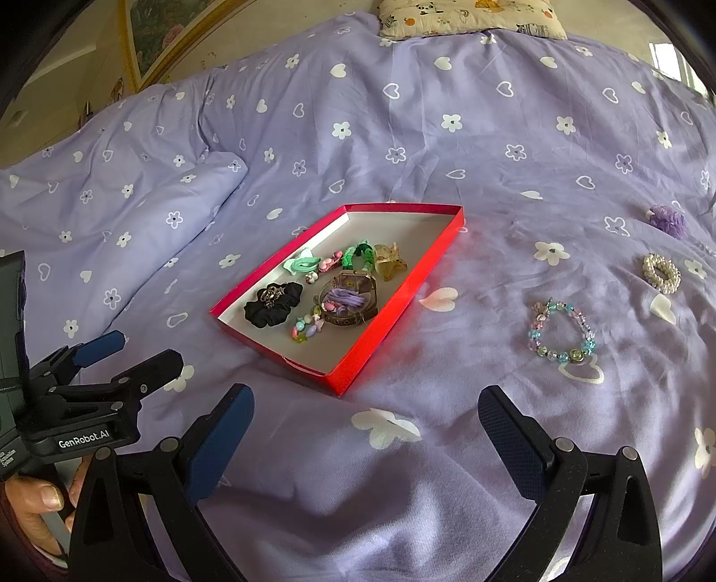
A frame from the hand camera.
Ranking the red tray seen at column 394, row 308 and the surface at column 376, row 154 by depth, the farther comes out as the surface at column 376, row 154.
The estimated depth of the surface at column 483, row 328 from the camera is 20.9 centimetres.
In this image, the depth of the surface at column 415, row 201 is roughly 43.1 centimetres.
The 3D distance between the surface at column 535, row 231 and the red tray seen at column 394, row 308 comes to 21.3 centimetres.
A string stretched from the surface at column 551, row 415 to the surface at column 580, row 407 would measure 2.3 centimetres.
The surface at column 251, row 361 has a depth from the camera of 25.2 centimetres.
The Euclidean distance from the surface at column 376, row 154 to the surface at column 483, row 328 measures 46.1 centimetres.
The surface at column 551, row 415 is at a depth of 13.0 centimetres.
